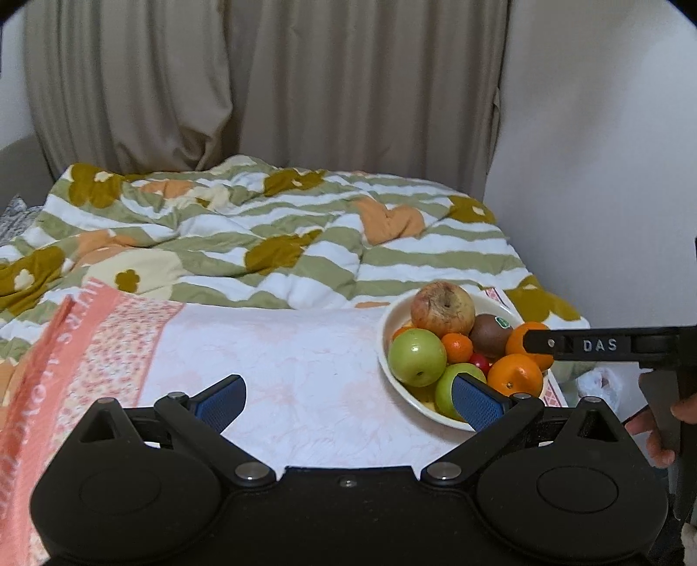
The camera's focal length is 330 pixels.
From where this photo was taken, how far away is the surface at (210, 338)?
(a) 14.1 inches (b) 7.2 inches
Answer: a
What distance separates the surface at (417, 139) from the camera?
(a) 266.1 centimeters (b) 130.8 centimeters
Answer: b
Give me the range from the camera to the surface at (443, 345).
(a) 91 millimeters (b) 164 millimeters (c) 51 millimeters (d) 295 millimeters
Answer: d
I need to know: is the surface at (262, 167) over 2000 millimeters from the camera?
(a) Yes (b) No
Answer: b
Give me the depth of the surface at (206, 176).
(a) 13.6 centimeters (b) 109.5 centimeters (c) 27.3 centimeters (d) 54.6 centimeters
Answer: b
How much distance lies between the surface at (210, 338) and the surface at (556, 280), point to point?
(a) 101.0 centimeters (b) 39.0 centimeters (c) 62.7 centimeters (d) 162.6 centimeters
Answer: a
